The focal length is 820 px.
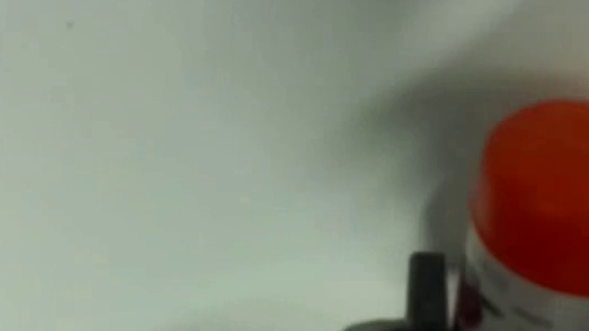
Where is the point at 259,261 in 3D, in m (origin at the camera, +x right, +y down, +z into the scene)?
(-0.008, 0.024, 0.200)

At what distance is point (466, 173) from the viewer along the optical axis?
0.16 meters

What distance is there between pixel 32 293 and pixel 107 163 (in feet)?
0.21

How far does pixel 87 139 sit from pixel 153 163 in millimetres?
17

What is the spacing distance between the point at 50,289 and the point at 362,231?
10.0 centimetres

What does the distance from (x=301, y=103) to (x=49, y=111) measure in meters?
0.06

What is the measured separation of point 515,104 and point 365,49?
0.03 m

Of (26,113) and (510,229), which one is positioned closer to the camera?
(510,229)

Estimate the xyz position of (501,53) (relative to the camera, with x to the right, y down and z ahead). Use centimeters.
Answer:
(3.7, -2.0, 14.5)

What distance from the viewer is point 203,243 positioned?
7.97 inches

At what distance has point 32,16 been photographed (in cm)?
17.6

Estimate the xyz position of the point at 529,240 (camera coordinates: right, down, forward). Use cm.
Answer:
(3.6, 1.1, 12.1)

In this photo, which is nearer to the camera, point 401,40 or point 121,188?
point 401,40

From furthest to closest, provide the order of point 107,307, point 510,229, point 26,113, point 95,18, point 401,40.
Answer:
point 107,307, point 26,113, point 95,18, point 401,40, point 510,229

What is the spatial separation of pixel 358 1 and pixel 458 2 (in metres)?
0.02

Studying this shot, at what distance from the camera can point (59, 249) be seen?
222mm

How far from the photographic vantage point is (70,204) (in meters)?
0.21

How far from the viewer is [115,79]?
0.18m

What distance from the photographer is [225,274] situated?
0.21 meters

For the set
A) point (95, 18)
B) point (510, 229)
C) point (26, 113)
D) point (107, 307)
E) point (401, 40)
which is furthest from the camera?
point (107, 307)

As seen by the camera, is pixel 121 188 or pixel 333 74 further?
pixel 121 188

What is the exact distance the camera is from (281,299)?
20.5cm

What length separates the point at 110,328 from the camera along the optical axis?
0.779 ft
